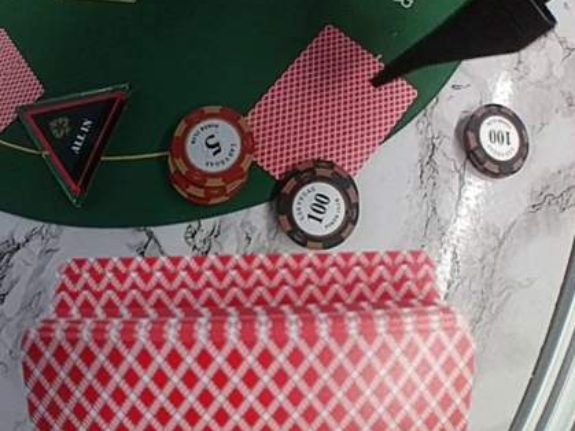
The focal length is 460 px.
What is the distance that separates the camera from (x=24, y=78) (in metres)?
0.232

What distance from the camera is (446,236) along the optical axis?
0.780ft

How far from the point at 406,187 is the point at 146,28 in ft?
0.554

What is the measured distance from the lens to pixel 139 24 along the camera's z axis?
0.786ft

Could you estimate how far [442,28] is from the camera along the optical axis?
0.145 meters

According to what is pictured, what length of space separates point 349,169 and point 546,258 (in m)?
0.128

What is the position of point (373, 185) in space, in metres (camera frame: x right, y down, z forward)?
(0.045, -0.015, 0.238)

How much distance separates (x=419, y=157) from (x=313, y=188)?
0.064 meters

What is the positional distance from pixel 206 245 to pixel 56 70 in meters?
0.134

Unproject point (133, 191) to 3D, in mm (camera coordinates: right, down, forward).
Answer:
(-79, -13, 229)

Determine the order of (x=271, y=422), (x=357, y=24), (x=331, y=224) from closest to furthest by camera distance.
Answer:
(x=271, y=422)
(x=331, y=224)
(x=357, y=24)

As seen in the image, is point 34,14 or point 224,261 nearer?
point 224,261

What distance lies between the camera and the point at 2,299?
0.720 ft

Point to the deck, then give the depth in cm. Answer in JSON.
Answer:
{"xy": [249, 420], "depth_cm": 5.6}

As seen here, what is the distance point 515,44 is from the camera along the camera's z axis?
0.129 meters

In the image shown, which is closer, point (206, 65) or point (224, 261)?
point (224, 261)

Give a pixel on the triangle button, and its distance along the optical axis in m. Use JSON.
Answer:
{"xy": [80, 133], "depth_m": 0.225}

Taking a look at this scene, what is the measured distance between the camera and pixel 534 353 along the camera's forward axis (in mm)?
233

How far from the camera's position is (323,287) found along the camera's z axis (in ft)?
0.224
